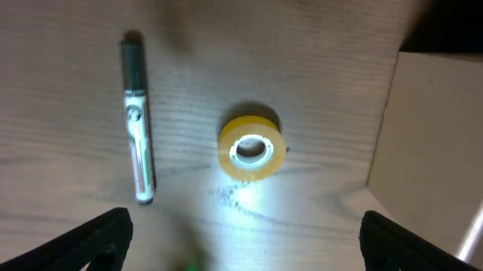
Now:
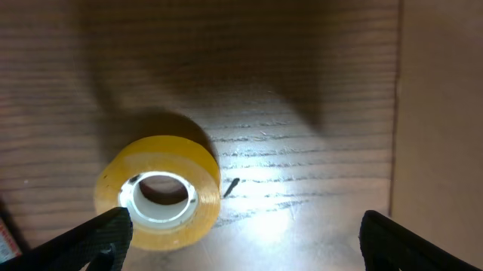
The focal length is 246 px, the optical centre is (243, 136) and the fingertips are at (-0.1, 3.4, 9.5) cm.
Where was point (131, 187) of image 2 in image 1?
[238, 143]
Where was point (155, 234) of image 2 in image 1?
[243, 171]
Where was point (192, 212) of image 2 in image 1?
[266, 160]
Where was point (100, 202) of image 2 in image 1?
[221, 148]
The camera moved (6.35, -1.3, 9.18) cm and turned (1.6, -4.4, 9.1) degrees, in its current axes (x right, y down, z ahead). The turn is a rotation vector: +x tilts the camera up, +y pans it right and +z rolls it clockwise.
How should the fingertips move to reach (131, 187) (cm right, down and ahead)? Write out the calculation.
Match in image 1: (238, 143)
Lens distortion: small
Without the rotation = (238, 143) rotated by (-1.6, 4.4, -9.1) degrees = (259, 149)
Shift in x = 259 - 131 = 128 px
Pixels from centre = 259 - 243 = 16 px
Depth = (focal length * move right - pixels from centre * move ahead) / shift = (246 * 6.35 - 16 * 9.18) / 128 = (1562.1 - 146.88) / 128 = 1415.22 / 128 = 11.1 cm
Right of the camera = (x - centre x) * depth / focal length = (131 - 243) * 11.1 / 246 = -5.1 cm
Down from the camera = (y - centre y) * depth / focal length = (187 - 136) * 11.1 / 246 = 2.3 cm
Offset = (right, down, depth) - fingertips = (-5.1, 2.3, 11.1) - (-0.1, 3.4, 9.5) = (-5.0, -1.1, 1.6) cm
Between the fingers? no
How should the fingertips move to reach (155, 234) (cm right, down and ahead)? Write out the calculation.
Match in image 1: (243, 171)
Lens distortion: small
Without the rotation = (243, 171) rotated by (-1.6, 4.4, -9.1) degrees = (268, 176)
Shift in x = 268 - 155 = 113 px
Pixels from centre = 268 - 243 = 25 px
Depth = (focal length * move right - pixels from centre * move ahead) / shift = (246 * 6.35 - 25 * 9.18) / 113 = (1562.1 - 229.5) / 113 = 1332.6 / 113 = 11.8 cm
Right of the camera = (x - centre x) * depth / focal length = (155 - 243) * 11.8 / 246 = -4.2 cm
Down from the camera = (y - centre y) * depth / focal length = (234 - 136) * 11.8 / 246 = 4.7 cm
Offset = (right, down, depth) - fingertips = (-4.2, 4.7, 11.8) - (-0.1, 3.4, 9.5) = (-4.1, 1.3, 2.3) cm
Between the fingers? no
